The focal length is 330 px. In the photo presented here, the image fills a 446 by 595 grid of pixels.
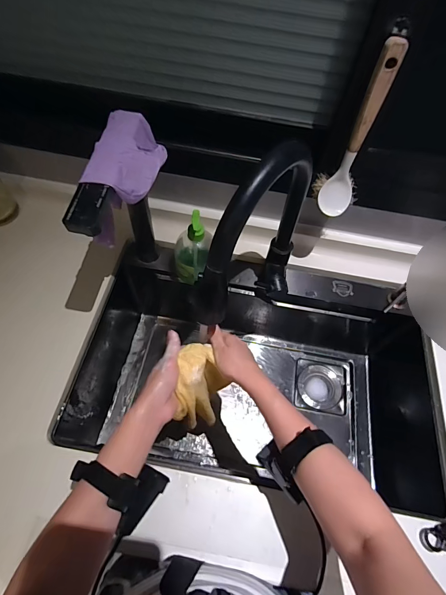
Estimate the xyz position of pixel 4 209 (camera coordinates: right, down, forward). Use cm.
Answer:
(-48.5, -19.6, 72.5)

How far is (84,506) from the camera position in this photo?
357 mm

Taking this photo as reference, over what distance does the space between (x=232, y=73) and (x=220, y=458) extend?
2.557 ft

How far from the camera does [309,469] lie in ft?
1.240

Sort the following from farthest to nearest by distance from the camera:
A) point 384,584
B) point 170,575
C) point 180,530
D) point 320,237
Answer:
point 320,237, point 180,530, point 170,575, point 384,584

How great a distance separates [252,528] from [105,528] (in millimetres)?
220

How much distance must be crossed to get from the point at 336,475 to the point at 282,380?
0.467 meters

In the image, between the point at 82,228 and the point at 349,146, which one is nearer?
the point at 82,228

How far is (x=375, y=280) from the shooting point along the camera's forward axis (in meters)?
0.703

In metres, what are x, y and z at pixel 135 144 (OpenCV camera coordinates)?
(-0.123, -0.215, 0.458)

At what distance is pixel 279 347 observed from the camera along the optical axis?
34.40 inches

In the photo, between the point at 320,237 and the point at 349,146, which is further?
the point at 320,237

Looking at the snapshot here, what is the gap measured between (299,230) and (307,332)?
0.374 m

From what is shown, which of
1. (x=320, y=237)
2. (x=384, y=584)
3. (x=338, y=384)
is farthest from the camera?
(x=338, y=384)

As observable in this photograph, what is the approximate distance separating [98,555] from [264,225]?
570 mm

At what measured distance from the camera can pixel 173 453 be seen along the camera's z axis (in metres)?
0.725

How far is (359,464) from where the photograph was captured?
0.735m

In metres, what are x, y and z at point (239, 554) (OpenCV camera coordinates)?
(0.023, 0.361, 0.458)

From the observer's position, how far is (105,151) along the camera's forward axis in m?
0.434

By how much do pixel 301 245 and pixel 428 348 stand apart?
326 millimetres

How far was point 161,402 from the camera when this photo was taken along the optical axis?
0.435 m

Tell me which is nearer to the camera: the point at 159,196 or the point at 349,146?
the point at 349,146

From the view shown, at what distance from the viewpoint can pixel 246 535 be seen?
46.6 centimetres
